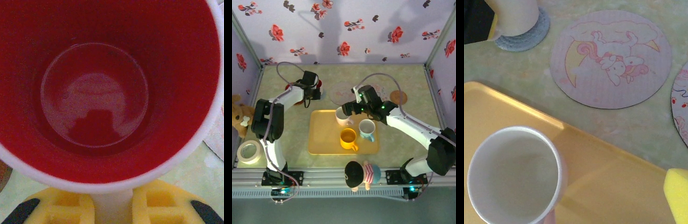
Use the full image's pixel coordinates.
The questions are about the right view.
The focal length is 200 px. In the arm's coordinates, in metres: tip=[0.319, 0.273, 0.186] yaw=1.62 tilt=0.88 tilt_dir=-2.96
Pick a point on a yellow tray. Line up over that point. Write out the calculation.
Yellow tray: at (615, 185)
Where the gripper would land: (587, 188)
Gap right in the image ≈ 0.033 m
Gap up in the image ≈ 0.002 m
Image right, in the arm's axes = (cos(yaw), sin(yaw)) = (cos(1.62), sin(1.62)) = (-0.049, 0.999)
Image up, in the arm's axes = (-sin(yaw), cos(yaw)) = (-0.999, -0.049)
Move = gap right · image right + gap up · image up = 0.033 · (-0.049, 0.999) + 0.002 · (-0.999, -0.049) = (-0.004, 0.033) m
Target = tip + move = (0.319, 0.273) + (-0.004, 0.033) = (0.315, 0.306) m
Distance to move = √((-0.004)² + 0.033²) = 0.033 m
Lined up already (within 0.02 m)? 0.033 ≥ 0.02, so no
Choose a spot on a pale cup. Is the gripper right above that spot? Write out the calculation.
Pale cup: at (515, 176)
Where the gripper would land: (587, 188)
Gap right in the image ≈ -0.085 m
Gap up in the image ≈ 0.015 m
Image right, in the arm's axes = (cos(yaw), sin(yaw)) = (cos(1.62), sin(1.62)) = (-0.049, 0.999)
Image up, in the arm's axes = (-sin(yaw), cos(yaw)) = (-0.999, -0.049)
Move = gap right · image right + gap up · image up = -0.085 · (-0.049, 0.999) + 0.015 · (-0.999, -0.049) = (-0.011, -0.086) m
Target = tip + move = (0.319, 0.273) + (-0.011, -0.086) = (0.308, 0.187) m
Distance to move = √((-0.011)² + (-0.086)²) = 0.087 m
Lined up (within 0.02 m)? 0.087 ≥ 0.02, so no
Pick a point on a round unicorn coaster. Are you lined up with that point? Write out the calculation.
Round unicorn coaster: at (610, 60)
Where the gripper would land: (587, 188)
Gap right in the image ≈ 0.049 m
Gap up in the image ≈ 0.178 m
Image right, in the arm's axes = (cos(yaw), sin(yaw)) = (cos(1.62), sin(1.62)) = (-0.049, 0.999)
Image up, in the arm's axes = (-sin(yaw), cos(yaw)) = (-0.999, -0.049)
Move = gap right · image right + gap up · image up = 0.049 · (-0.049, 0.999) + 0.178 · (-0.999, -0.049) = (-0.180, 0.040) m
Target = tip + move = (0.319, 0.273) + (-0.180, 0.040) = (0.139, 0.313) m
Distance to move = √((-0.180)² + 0.040²) = 0.184 m
Lined up (within 0.02 m)? 0.184 ≥ 0.02, so no
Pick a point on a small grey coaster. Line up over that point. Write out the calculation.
Small grey coaster: at (531, 34)
Where the gripper would land: (587, 188)
Gap right in the image ≈ -0.076 m
Gap up in the image ≈ 0.244 m
Image right, in the arm's axes = (cos(yaw), sin(yaw)) = (cos(1.62), sin(1.62)) = (-0.049, 0.999)
Image up, in the arm's axes = (-sin(yaw), cos(yaw)) = (-0.999, -0.049)
Move = gap right · image right + gap up · image up = -0.076 · (-0.049, 0.999) + 0.244 · (-0.999, -0.049) = (-0.240, -0.088) m
Target = tip + move = (0.319, 0.273) + (-0.240, -0.088) = (0.079, 0.185) m
Distance to move = √((-0.240)² + (-0.088)²) = 0.256 m
Lined up already (within 0.02 m)? 0.256 ≥ 0.02, so no
